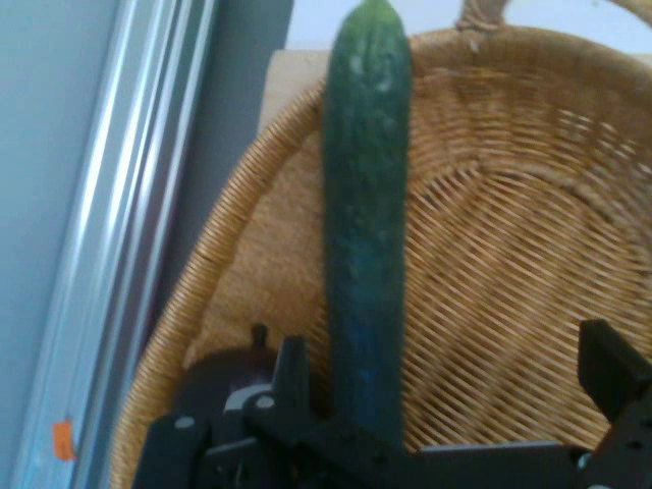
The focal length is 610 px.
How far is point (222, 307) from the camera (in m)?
0.337
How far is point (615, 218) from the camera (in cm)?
30.1
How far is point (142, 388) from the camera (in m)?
0.332
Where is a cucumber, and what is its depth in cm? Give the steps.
Pixel: (365, 131)
Endpoints: (324, 220), (403, 222)
Size in the image = √((403 - 324)² + (222 - 220)²) = 79 px
Actual size ≈ 3.6 cm
Depth = focal length · actual size / size in the image = 610 · 3.6 / 79 = 27.8 cm
